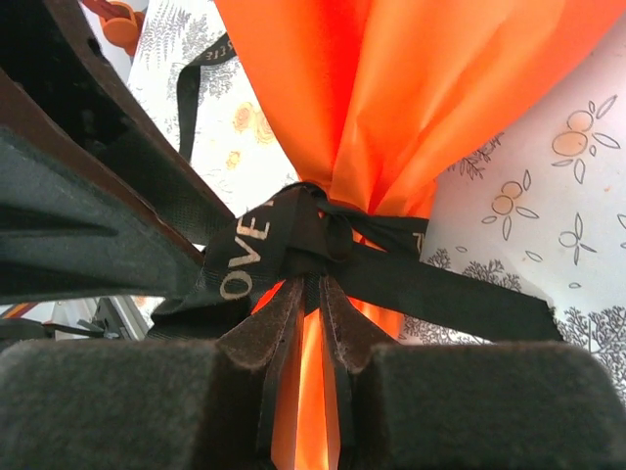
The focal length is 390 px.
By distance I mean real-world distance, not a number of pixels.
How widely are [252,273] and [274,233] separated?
16 millimetres

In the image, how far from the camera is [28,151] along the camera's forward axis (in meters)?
0.093

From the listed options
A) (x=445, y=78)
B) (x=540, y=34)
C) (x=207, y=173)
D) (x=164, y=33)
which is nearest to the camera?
(x=540, y=34)

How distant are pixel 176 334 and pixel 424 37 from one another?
0.473 ft

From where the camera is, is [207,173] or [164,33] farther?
[164,33]

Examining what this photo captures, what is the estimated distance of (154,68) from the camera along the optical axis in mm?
496

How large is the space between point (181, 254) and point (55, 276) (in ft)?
0.136

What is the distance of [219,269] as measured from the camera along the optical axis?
0.126 meters

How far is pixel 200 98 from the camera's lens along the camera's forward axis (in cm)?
40.0

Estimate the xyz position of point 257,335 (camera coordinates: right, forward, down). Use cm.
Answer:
(-1.3, 8.7, 2.3)

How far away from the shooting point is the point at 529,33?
12.8 cm

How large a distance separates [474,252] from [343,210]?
0.070 meters

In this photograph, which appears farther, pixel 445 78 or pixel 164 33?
pixel 164 33

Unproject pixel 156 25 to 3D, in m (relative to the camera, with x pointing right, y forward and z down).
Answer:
(-0.212, 0.509, -0.277)

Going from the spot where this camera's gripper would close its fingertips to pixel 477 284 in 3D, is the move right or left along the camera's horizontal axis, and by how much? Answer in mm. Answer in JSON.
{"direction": "right", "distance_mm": 73}

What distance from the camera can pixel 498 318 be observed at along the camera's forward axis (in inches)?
6.52

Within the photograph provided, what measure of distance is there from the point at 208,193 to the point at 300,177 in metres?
0.056

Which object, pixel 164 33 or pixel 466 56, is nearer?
pixel 466 56

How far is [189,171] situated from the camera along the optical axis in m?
0.143

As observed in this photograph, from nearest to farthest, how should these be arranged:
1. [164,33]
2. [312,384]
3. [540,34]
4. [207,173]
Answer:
[540,34], [312,384], [207,173], [164,33]

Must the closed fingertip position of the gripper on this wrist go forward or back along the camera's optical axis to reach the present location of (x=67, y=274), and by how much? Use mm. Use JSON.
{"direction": "back", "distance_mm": 28}

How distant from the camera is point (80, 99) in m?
0.125

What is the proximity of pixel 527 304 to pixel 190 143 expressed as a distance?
0.349 m

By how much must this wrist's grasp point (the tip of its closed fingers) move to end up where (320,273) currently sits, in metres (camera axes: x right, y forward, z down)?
(0.004, 0.003, -0.003)

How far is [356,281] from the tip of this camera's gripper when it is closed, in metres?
0.028

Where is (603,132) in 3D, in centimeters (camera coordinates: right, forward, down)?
(11.9, 15.7, -4.2)

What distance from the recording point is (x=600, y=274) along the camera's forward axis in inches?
6.03
